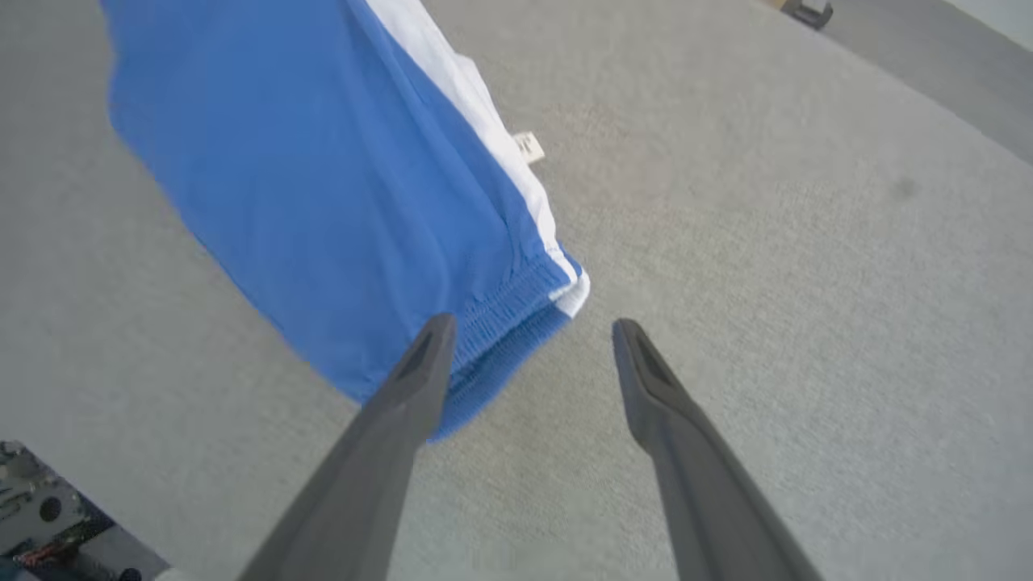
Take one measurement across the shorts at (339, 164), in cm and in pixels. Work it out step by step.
True span: about 16.6 cm
Edges: (220, 264), (467, 57)
Span in pixels = sqrt((467 - 220)^2 + (264 - 57)^2) = 322 px
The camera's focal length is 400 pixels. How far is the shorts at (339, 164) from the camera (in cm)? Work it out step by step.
Distance = focal length * true span / span in pixels = 400 * 16.6 / 322 = 20.6 cm
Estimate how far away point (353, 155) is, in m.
0.194
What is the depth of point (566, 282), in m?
0.157
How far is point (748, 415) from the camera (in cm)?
19.6
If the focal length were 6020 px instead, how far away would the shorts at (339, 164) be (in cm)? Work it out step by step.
Distance = focal length * true span / span in pixels = 6020 * 16.6 / 322 = 310.3 cm
